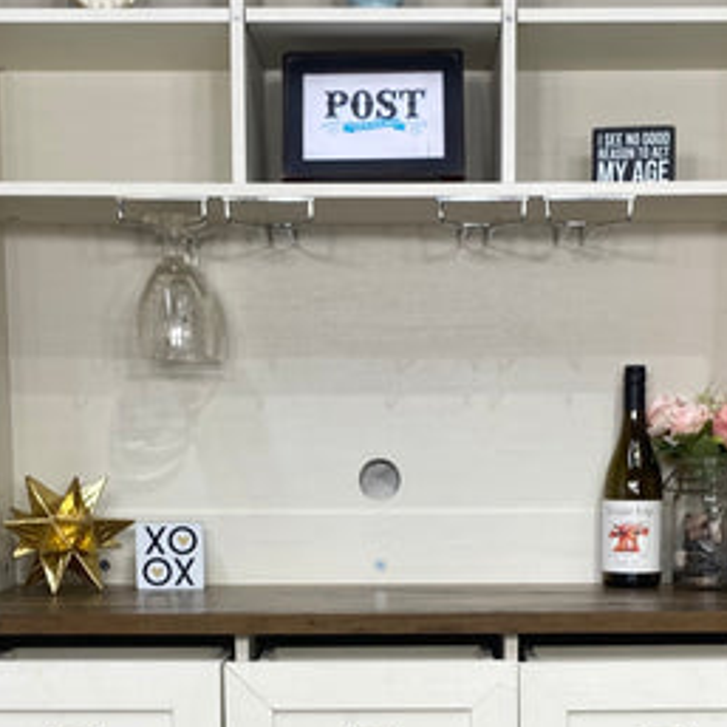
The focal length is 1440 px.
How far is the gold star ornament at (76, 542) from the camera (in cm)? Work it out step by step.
Opposite edges: (4, 524), (132, 524)
True size ~ 19.6 cm
Apparent size = 132 - 4 = 128 px
Distance = focal length * true size / apparent size = 1440 * 19.6 / 128 = 220.5 cm
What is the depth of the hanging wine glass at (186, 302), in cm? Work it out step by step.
Opposite edges: (181, 234), (181, 372)
True size ~ 21.2 cm
Apparent size = 372 - 234 = 138 px
Distance = focal length * true size / apparent size = 1440 * 21.2 / 138 = 221.2 cm
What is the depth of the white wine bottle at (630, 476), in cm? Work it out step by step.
Opposite edges: (632, 364), (630, 588)
True size ~ 34.7 cm
Apparent size = sqrt((632 - 630)**2 + (588 - 364)**2) = 224 px
Distance = focal length * true size / apparent size = 1440 * 34.7 / 224 = 223.1 cm
